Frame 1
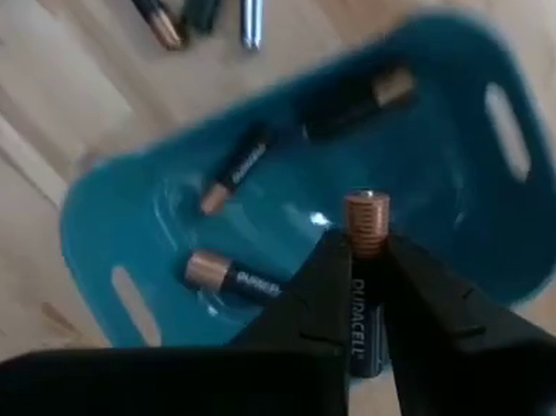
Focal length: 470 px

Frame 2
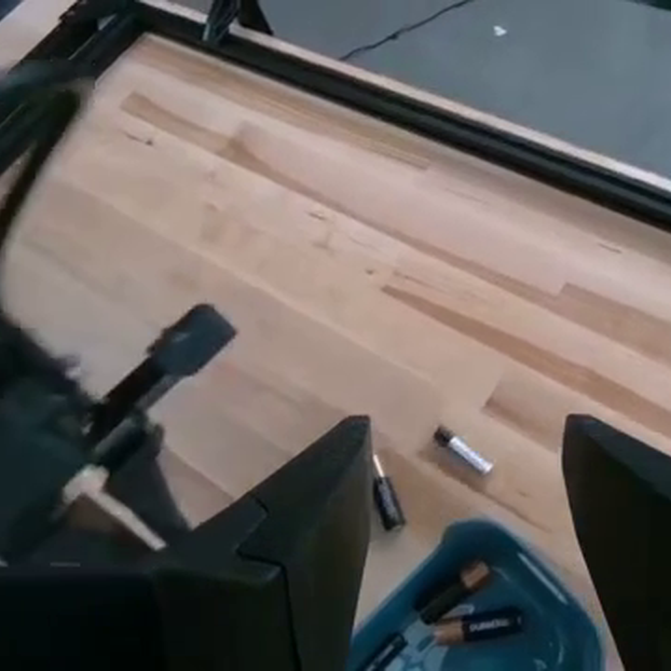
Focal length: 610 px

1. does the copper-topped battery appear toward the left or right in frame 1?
right
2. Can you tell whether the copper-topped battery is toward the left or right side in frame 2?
right
